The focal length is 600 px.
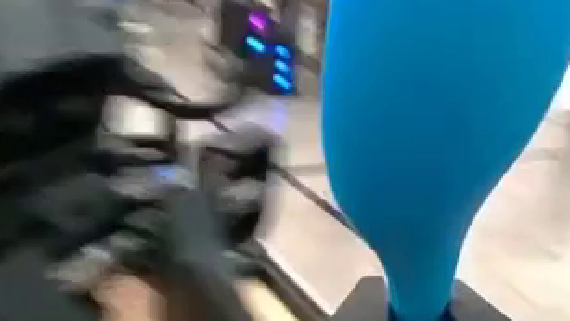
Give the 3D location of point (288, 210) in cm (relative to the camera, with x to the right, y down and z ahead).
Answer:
(2.6, 25.9, 311.9)

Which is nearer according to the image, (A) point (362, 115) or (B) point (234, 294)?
(A) point (362, 115)

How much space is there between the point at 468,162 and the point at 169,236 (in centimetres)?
14.0

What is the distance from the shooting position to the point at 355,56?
80 millimetres

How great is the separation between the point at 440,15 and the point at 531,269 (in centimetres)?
297.5

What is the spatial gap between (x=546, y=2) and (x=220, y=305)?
0.468 ft

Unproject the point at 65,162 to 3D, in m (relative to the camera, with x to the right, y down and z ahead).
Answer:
(-0.072, 0.001, 0.211)

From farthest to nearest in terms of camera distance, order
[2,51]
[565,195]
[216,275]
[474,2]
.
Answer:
[565,195]
[216,275]
[2,51]
[474,2]

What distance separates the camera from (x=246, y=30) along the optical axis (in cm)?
524.9

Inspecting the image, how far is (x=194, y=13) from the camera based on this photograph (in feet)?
19.214

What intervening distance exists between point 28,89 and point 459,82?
14.0cm

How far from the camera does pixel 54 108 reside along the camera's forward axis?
19.2 cm

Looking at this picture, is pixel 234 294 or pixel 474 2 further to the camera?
pixel 234 294

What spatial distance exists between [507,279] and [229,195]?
2679mm

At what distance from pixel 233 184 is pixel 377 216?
171 millimetres

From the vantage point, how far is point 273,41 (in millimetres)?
5178

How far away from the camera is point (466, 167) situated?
0.270 ft

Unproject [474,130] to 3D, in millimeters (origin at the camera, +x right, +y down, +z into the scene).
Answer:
(26, -4, 80)

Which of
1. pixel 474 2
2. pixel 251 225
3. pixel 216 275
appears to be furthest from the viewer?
pixel 251 225

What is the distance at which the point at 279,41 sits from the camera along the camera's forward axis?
5.174 m

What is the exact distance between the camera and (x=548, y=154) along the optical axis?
15.105 feet

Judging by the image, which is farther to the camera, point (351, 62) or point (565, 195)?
point (565, 195)

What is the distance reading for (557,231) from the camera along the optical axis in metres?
3.215
